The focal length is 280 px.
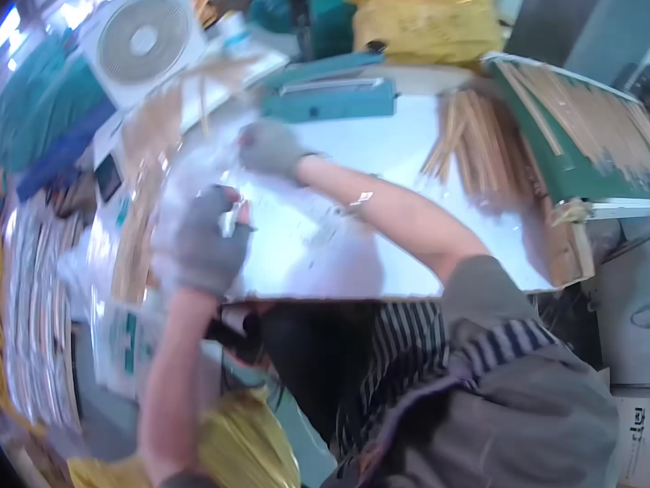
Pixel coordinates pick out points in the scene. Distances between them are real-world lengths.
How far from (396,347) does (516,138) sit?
516mm

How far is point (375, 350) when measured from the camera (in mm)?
475

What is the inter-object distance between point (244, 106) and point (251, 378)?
80.5cm

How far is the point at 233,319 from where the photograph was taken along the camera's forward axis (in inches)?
27.51

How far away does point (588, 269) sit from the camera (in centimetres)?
31.2

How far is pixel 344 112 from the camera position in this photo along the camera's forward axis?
1.882 ft

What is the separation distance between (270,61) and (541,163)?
61.4cm

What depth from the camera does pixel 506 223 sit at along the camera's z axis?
0.445 meters

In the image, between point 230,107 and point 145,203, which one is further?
point 230,107

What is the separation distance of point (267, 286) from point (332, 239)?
0.469 feet

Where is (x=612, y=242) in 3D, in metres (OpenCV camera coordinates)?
(0.818, 0.001, 0.481)

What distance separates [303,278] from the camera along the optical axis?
0.478 metres

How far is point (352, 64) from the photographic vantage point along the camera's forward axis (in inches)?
18.59

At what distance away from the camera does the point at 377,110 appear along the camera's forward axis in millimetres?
558

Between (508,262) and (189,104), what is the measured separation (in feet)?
2.500

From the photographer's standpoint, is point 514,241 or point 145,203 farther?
point 145,203

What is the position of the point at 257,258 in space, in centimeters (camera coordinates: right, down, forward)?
(-12.6, 2.7, 50.6)

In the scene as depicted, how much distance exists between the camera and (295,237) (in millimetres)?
511

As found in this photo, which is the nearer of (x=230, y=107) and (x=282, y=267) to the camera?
(x=282, y=267)

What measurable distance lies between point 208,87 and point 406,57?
0.458 m

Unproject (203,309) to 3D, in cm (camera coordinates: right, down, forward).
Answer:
(-11.5, 5.9, 23.7)
